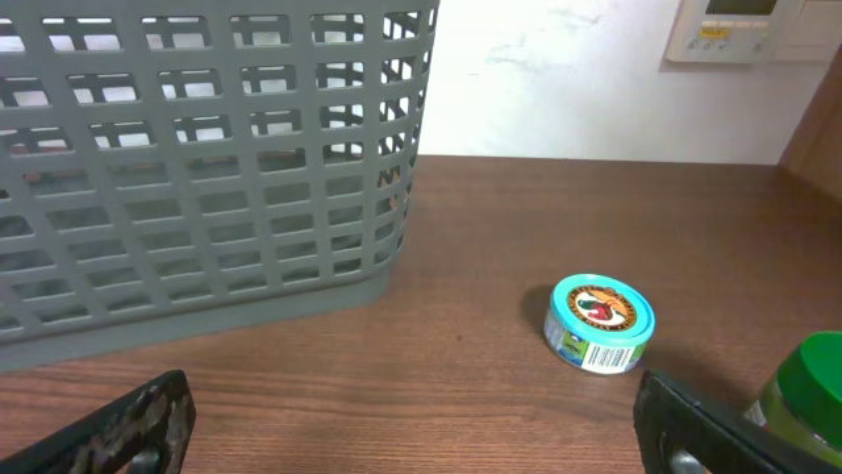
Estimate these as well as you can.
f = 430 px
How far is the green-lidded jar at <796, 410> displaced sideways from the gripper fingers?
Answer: Right 189 millimeters.
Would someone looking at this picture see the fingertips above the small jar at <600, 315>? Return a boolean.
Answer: False.
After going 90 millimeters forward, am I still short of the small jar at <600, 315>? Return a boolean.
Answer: True
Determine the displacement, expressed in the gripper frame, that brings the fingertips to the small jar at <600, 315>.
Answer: Right 132 millimeters, down 109 millimeters, forward 186 millimeters.
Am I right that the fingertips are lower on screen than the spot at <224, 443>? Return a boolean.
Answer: False.
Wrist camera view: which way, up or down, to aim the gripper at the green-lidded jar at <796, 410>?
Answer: Down.
